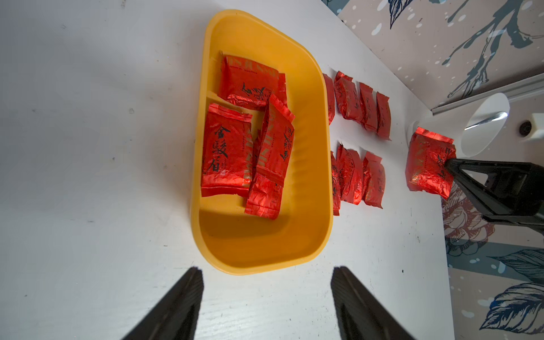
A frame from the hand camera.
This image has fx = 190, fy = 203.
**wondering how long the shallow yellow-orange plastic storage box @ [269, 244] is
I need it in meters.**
0.246 m

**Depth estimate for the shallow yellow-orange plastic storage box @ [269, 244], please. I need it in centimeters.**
22.6 cm

